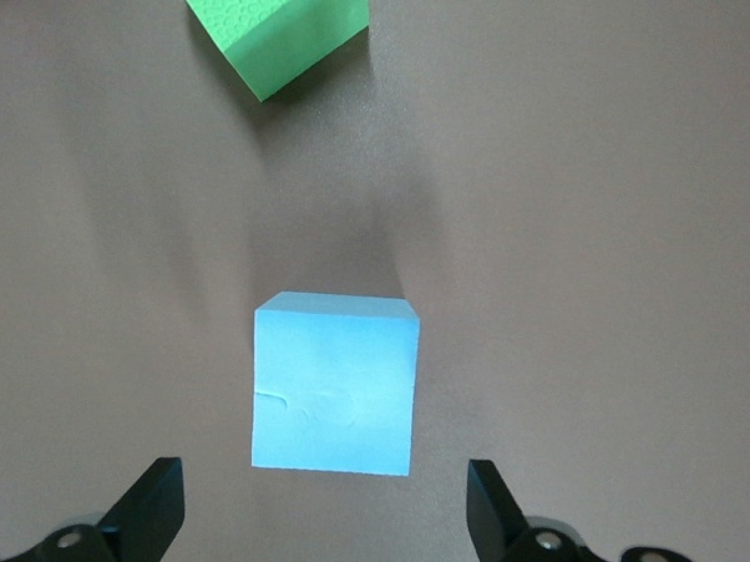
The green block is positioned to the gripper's left.
